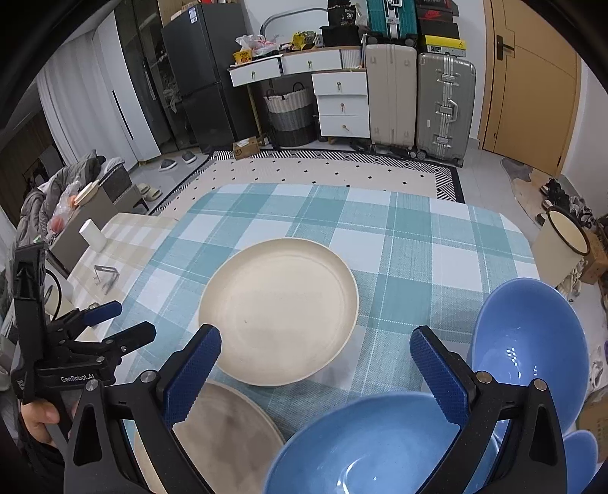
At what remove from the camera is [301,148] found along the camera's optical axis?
172.2cm

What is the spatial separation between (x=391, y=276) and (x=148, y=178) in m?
2.990

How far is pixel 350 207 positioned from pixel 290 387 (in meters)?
0.314

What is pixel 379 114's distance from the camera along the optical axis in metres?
1.317

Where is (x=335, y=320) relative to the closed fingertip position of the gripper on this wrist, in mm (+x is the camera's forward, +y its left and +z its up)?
(150, -25, -35)

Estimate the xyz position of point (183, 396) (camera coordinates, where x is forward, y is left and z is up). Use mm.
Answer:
(65, 48, -49)

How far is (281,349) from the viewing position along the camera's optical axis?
0.266 m

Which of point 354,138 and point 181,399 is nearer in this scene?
point 181,399

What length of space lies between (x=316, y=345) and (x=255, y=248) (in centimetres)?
17.0

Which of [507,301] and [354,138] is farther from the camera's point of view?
[354,138]

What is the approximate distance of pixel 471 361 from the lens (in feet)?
0.463

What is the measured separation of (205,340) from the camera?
8.9 cm

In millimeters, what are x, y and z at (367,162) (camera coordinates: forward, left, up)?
(1452, -359, 677)

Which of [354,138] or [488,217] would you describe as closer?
[488,217]

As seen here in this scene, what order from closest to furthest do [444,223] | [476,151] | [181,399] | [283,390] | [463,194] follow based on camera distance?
1. [181,399]
2. [283,390]
3. [444,223]
4. [463,194]
5. [476,151]

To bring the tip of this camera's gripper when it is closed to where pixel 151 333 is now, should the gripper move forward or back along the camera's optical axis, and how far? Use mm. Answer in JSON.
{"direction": "forward", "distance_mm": 28}

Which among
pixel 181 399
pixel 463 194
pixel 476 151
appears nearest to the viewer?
pixel 181 399

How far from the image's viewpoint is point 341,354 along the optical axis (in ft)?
0.835

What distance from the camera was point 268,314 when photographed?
297 mm

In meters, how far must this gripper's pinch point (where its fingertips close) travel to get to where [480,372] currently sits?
0.090

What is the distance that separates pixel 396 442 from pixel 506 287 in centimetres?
18.5

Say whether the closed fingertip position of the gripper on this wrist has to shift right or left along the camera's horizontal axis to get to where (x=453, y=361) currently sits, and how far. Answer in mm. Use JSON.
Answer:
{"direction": "right", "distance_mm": 52}

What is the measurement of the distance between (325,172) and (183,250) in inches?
47.78

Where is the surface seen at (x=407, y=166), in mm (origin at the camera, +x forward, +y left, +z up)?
(1367, -621, 632)

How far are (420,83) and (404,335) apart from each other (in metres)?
1.534

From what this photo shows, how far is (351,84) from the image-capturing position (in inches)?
47.80

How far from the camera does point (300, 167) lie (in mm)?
1521
